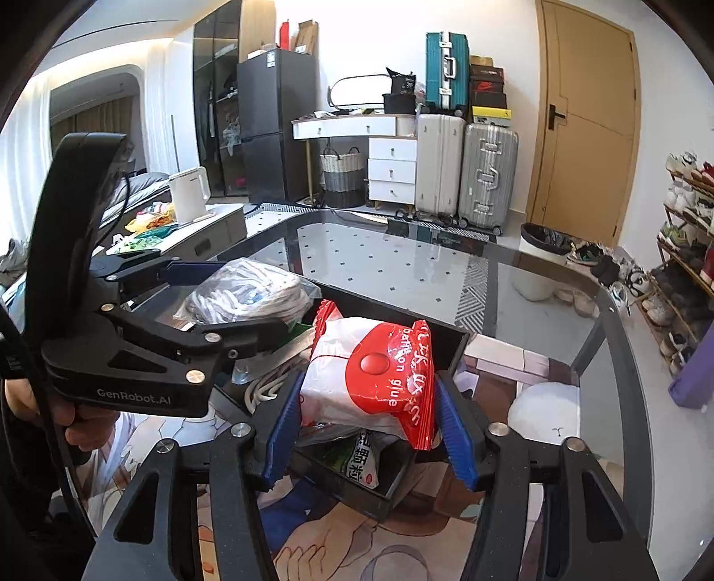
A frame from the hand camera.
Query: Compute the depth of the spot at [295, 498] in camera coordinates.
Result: approx. 0.148 meters
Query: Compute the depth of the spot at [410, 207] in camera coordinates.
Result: approx. 1.884 meters
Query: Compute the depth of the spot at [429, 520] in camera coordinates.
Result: approx. 0.137 meters
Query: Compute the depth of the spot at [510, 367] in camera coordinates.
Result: approx. 0.241 meters
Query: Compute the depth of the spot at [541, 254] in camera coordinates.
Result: approx. 0.921 meters
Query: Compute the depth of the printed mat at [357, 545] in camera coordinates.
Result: approx. 0.123 meters
